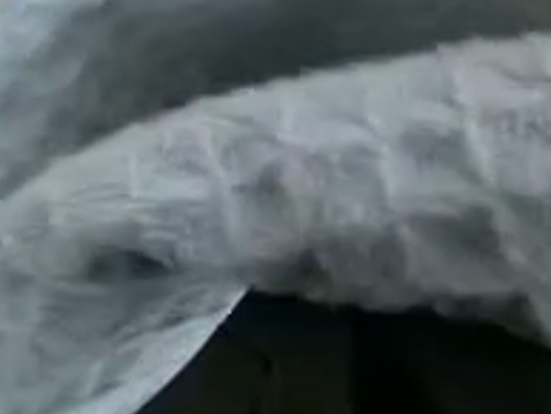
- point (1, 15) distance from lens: 3.8 in
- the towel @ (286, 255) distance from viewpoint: 3.3 in
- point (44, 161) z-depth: 4.1 in
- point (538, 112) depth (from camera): 3.4 in
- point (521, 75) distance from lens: 3.5 in
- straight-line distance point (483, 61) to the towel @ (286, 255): 1.1 in
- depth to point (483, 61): 3.6 in
